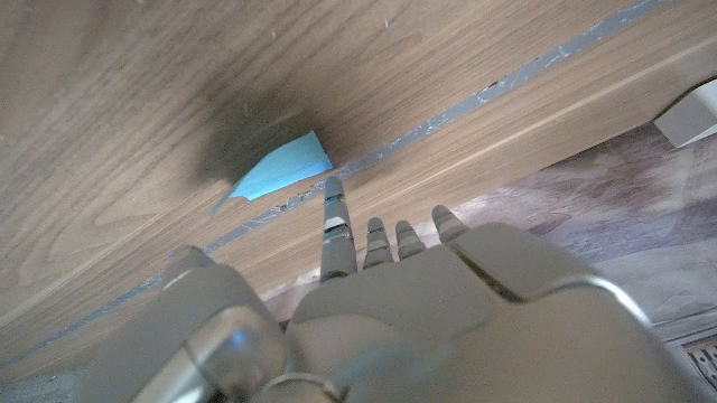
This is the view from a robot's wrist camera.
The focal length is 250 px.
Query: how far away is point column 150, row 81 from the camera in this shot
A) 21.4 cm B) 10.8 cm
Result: B)
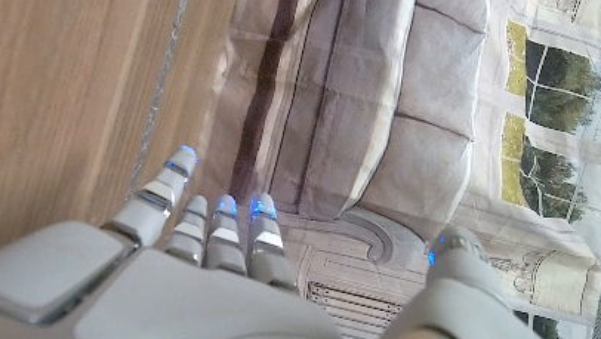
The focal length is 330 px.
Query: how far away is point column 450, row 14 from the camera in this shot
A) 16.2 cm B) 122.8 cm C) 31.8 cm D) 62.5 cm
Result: D)
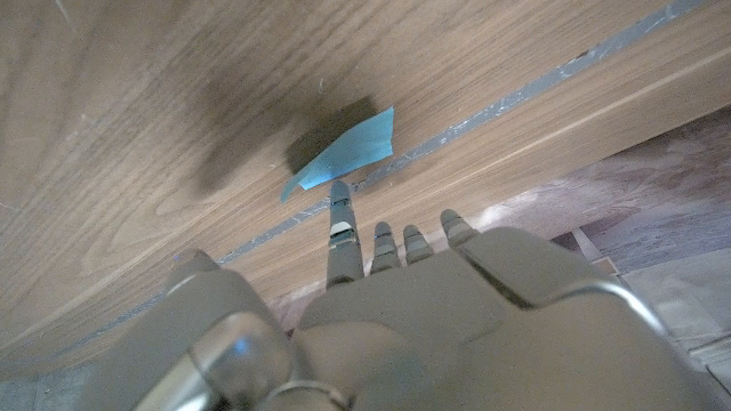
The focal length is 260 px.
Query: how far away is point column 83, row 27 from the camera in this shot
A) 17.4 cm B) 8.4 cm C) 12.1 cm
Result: B)
